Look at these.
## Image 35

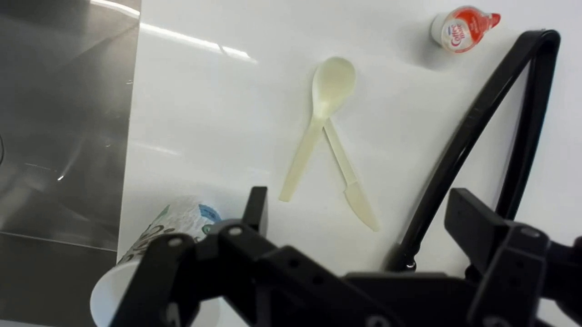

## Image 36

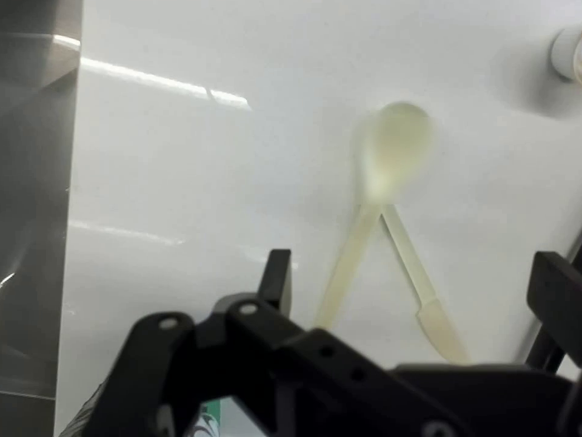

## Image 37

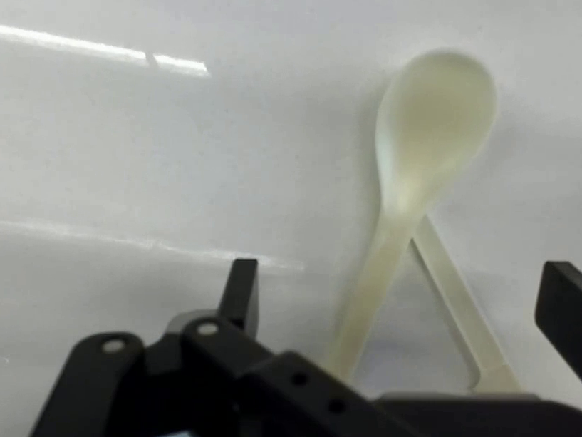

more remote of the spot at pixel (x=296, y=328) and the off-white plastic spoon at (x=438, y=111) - The spot at pixel (x=296, y=328)
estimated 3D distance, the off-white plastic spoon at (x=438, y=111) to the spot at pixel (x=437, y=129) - 0.6cm
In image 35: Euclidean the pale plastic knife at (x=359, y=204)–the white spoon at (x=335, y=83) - 12.7cm
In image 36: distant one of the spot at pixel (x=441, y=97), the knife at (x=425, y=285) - The knife at (x=425, y=285)
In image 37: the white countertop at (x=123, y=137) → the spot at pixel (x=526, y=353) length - 17.0cm
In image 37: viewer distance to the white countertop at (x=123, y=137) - 17.3cm
